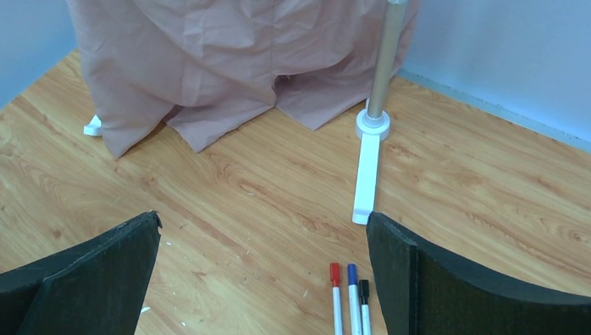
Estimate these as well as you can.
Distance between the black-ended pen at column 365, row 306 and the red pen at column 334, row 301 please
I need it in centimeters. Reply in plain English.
The direct distance between the black-ended pen at column 365, row 306 and the red pen at column 334, row 301 works out to 4.1 cm.
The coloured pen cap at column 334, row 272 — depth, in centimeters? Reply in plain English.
In this image, the depth of the coloured pen cap at column 334, row 272 is roughly 51.6 cm.
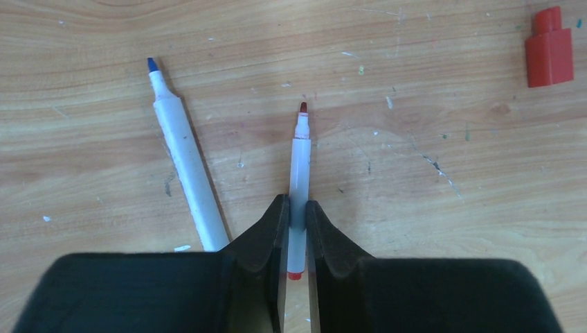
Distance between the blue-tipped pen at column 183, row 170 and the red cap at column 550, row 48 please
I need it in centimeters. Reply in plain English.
The direct distance between the blue-tipped pen at column 183, row 170 and the red cap at column 550, row 48 works out to 17.6 cm.
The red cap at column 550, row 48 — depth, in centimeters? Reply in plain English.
In this image, the depth of the red cap at column 550, row 48 is roughly 13.3 cm.
